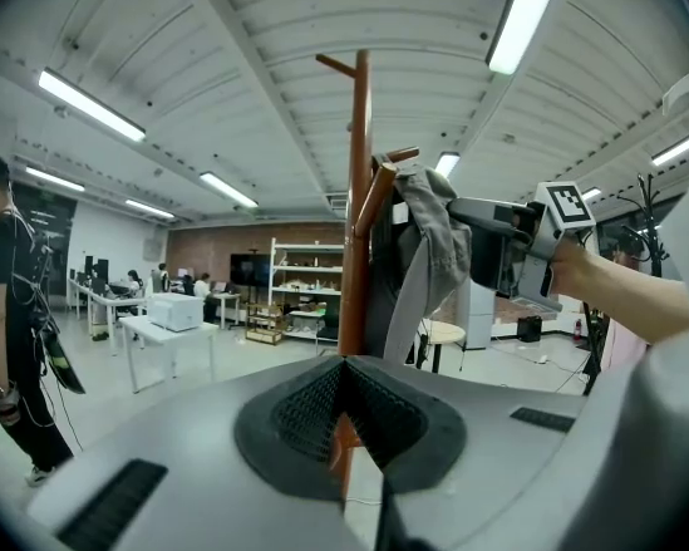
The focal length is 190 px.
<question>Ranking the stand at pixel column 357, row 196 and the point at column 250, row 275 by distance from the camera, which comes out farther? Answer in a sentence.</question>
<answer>The point at column 250, row 275 is the more distant one.</answer>
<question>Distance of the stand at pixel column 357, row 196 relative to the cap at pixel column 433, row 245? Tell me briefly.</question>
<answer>About 0.12 metres.</answer>
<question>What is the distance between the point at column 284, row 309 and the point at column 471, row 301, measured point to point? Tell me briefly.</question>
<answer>Roughly 3.43 metres in a straight line.</answer>
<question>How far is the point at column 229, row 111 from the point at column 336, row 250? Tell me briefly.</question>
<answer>approx 2.69 metres</answer>
